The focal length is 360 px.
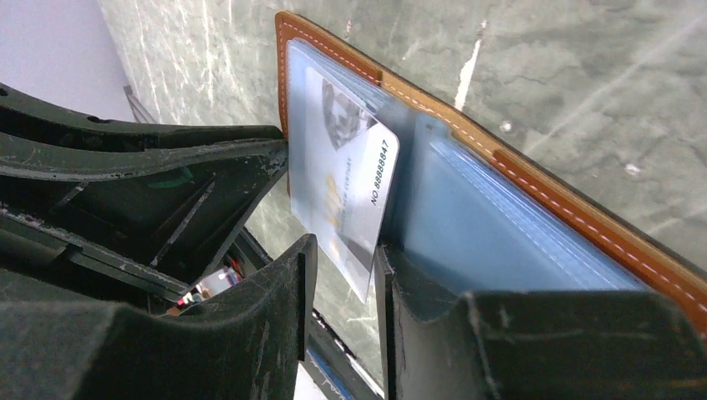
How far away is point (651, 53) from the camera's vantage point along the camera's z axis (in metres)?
0.065

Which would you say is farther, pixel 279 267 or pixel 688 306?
pixel 279 267

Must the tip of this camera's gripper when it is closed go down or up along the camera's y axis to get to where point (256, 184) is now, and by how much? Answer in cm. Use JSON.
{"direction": "up", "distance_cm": 2.5}

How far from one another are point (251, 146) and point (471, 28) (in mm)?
107

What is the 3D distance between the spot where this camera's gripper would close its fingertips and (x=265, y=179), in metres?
0.054

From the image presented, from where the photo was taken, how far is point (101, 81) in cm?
48.6

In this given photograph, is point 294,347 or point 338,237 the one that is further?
point 338,237

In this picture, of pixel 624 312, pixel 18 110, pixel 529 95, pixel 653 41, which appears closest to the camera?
pixel 624 312

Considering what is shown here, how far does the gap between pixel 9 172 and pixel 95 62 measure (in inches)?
18.26

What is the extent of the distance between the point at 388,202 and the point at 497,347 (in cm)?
9.7

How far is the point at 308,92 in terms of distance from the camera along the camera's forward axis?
138mm

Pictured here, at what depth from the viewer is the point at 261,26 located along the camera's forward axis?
0.536ft

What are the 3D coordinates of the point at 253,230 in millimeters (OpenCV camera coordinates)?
(-91, 28, 311)

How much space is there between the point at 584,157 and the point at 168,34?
29.4 cm

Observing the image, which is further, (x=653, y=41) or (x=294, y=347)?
(x=294, y=347)

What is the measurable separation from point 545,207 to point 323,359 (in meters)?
0.260

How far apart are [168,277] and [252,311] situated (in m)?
0.105

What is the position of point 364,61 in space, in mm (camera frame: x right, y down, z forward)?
(2, -45, 119)

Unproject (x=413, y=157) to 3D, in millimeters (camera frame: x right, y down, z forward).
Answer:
(17, -13, 114)

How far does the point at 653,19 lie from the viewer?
0.205ft

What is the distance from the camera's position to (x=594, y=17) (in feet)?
0.226

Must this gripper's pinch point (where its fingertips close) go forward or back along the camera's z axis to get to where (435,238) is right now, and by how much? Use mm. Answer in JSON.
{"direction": "back", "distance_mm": 31}

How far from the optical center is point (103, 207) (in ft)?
0.455

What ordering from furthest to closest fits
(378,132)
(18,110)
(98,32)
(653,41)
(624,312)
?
(98,32)
(18,110)
(378,132)
(653,41)
(624,312)

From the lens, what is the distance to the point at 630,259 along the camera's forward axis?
0.079 m

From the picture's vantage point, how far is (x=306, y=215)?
18.1 centimetres

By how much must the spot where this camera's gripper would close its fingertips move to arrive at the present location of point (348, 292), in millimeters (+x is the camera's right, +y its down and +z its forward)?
(-1, 37, 64)
